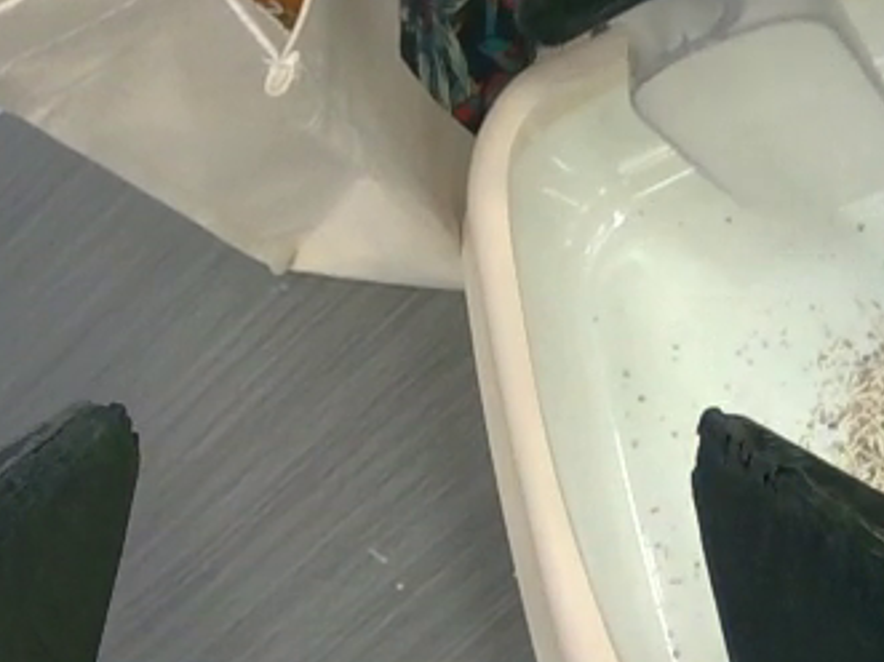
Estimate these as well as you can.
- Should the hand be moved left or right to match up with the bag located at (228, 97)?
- Left
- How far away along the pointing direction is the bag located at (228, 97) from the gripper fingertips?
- 206 mm
